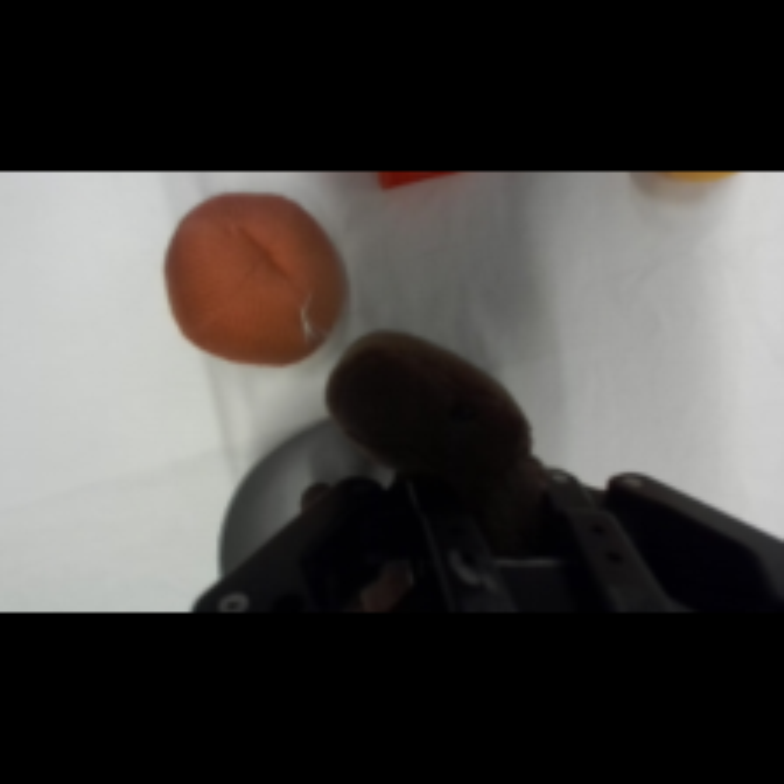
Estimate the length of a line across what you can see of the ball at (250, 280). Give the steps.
Actual size ≈ 8.6 cm
Opposite edges: (166, 280), (344, 280)
Apparent size = 344 - 166 = 178 px
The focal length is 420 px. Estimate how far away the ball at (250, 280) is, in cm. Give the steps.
Depth = focal length × actual size / apparent size = 420 × 8.6 / 178 = 20.3 cm
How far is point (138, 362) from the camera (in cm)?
27.6
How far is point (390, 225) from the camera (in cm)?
25.4
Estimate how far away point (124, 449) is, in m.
0.29
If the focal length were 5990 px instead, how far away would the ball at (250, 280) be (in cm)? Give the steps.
Depth = focal length × actual size / apparent size = 5990 × 8.6 / 178 = 289.4 cm
